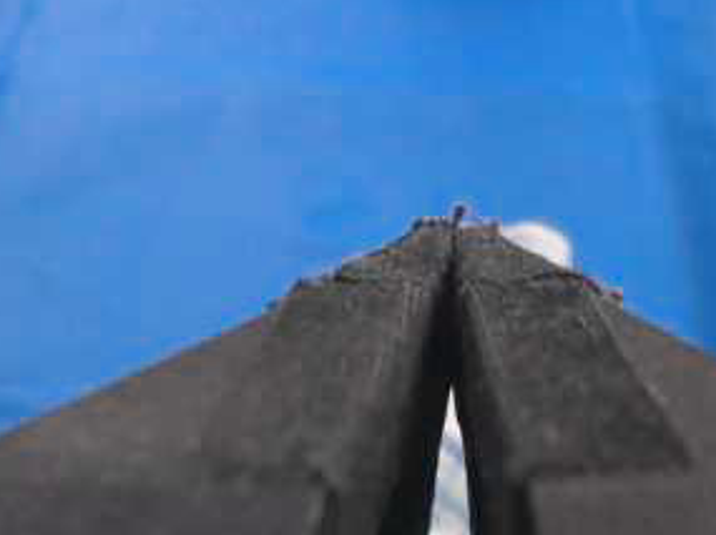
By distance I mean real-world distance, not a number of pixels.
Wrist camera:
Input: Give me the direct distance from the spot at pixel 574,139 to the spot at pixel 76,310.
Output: Approximately 220 millimeters.
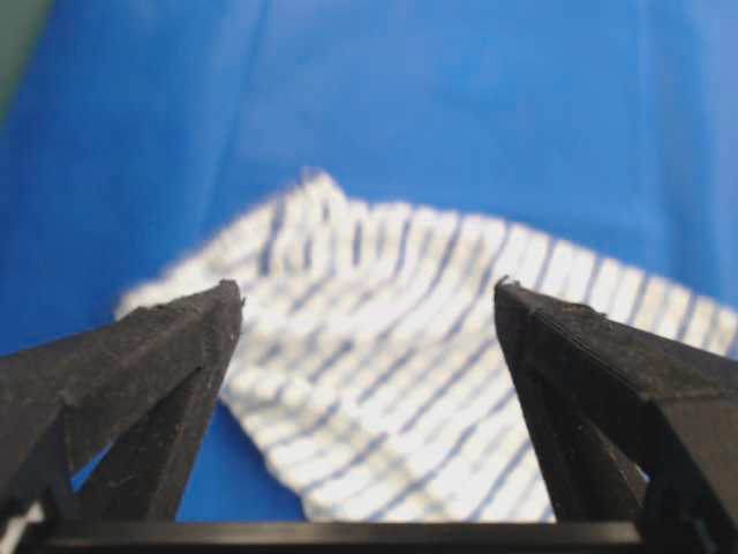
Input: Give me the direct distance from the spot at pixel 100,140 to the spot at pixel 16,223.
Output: Approximately 80 millimeters.
